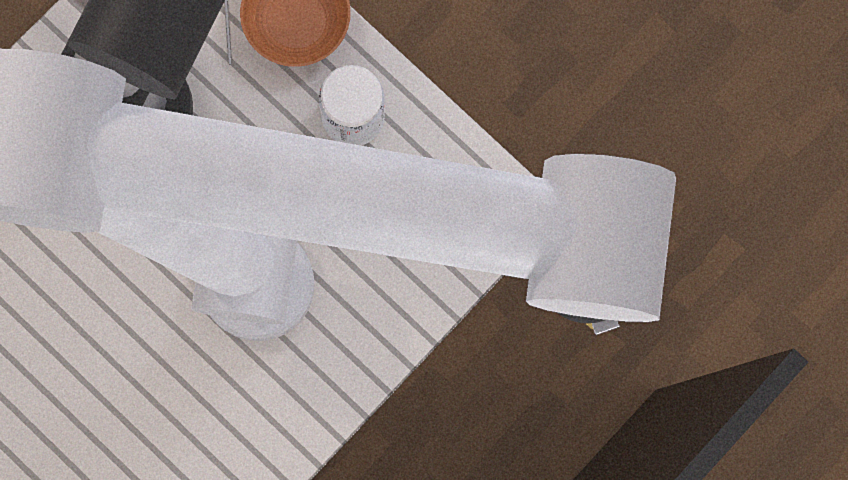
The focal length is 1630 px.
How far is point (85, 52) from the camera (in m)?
1.317
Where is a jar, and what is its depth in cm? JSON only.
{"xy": [352, 105], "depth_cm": 176.8}
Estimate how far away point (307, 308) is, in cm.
182.5
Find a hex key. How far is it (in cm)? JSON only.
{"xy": [228, 32], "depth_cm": 188.7}
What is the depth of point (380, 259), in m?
1.858
